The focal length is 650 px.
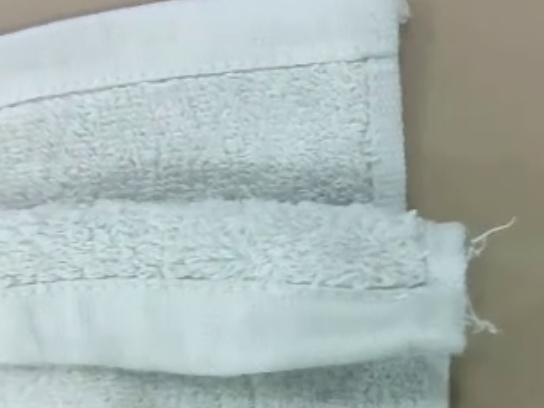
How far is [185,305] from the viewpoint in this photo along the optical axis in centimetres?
11.8

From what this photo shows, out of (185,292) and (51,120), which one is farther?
(51,120)

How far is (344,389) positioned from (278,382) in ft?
0.043

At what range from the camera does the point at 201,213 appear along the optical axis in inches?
4.80

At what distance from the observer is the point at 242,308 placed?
0.379 feet

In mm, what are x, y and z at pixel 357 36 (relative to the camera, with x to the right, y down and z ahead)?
(16, -33, 125)

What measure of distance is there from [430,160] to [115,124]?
0.217 ft

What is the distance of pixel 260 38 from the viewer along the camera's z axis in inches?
5.07

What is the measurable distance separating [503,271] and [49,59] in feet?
0.358

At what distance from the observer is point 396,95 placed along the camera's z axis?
12.7cm

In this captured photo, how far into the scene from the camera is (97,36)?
0.134m

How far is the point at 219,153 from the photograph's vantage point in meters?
0.133

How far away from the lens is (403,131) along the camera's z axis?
12.9 centimetres

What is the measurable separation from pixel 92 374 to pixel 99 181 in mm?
41

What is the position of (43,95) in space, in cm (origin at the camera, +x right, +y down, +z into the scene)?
(-5.1, -2.5, 13.8)

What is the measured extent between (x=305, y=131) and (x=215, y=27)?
0.093 feet

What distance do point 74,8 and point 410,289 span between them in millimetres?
92

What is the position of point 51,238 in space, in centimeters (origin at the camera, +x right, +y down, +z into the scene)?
(-4.4, 0.6, 12.5)

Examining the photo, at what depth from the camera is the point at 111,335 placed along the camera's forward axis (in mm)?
123
